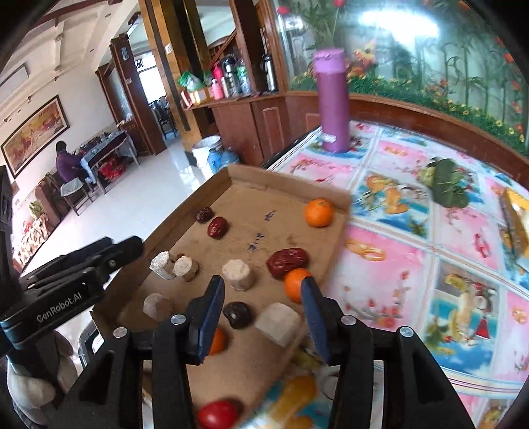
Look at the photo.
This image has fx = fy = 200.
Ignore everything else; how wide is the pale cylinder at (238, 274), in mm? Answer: 24 millimeters, roughly.
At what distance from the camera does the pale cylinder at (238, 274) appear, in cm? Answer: It's roughly 18.3 centimeters from the lens.
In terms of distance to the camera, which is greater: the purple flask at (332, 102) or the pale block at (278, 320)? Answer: I think the purple flask.
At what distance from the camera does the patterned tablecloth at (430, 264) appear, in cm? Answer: Roughly 17.6 centimeters.
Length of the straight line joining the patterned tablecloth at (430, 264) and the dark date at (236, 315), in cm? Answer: Roughly 22.4 centimeters.
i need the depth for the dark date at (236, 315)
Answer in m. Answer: I'd estimate 0.167 meters.
